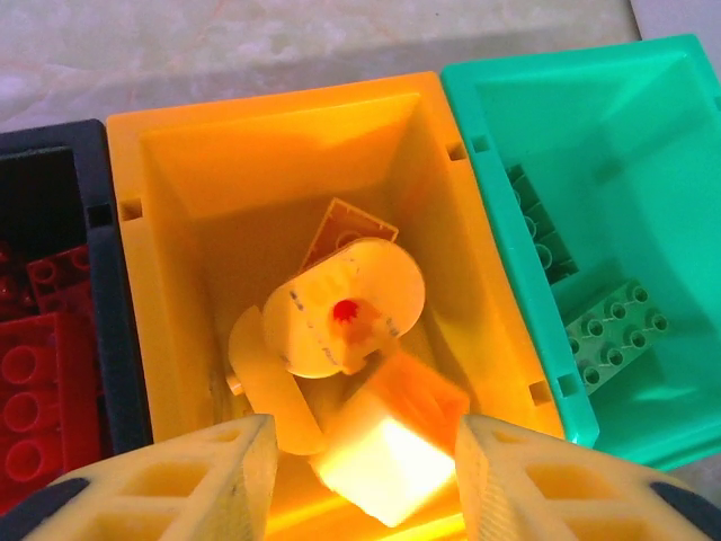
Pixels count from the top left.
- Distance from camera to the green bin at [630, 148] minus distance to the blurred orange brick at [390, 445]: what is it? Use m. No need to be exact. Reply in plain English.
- by 0.09m
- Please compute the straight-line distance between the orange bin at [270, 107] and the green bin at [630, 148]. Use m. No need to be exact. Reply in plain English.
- About 0.18m apart.
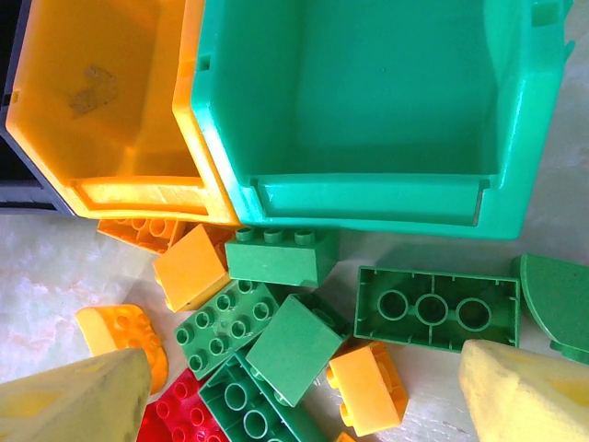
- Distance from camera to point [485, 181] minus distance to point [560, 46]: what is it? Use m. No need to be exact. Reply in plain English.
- by 0.03m
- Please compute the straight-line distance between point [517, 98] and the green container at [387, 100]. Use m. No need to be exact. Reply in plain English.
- About 0.09m apart.
